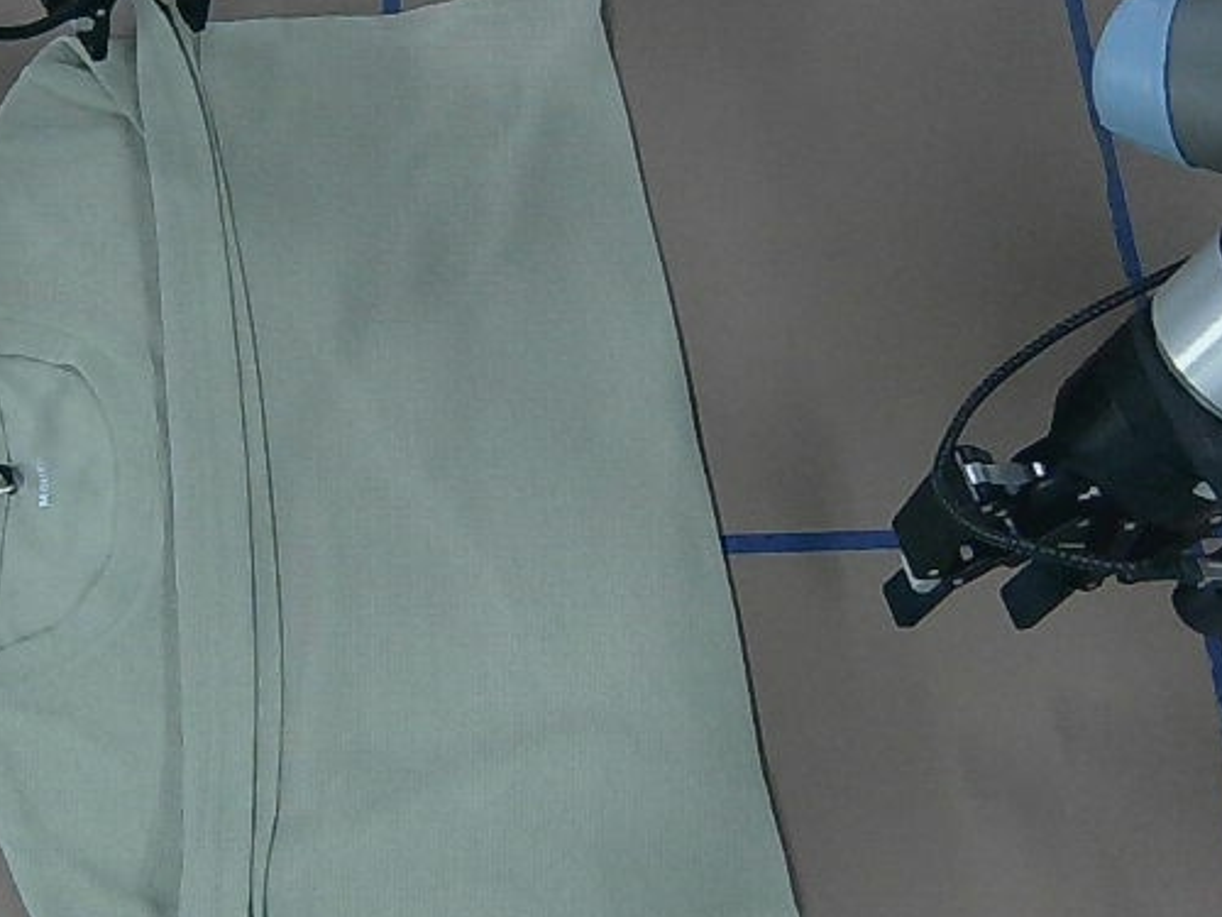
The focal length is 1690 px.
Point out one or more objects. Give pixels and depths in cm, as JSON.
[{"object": "olive green long-sleeve shirt", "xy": [333, 553], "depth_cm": 82.5}]
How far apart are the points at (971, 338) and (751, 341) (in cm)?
11.7
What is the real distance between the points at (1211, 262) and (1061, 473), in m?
0.102
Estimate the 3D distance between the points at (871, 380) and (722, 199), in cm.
12.9
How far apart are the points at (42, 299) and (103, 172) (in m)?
0.082
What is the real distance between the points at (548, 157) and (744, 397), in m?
0.167
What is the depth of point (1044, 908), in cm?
77.8
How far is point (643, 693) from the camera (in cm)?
80.6
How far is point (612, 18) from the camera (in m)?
0.966
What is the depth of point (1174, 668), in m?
0.829
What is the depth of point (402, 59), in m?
0.922
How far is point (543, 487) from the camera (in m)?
0.841
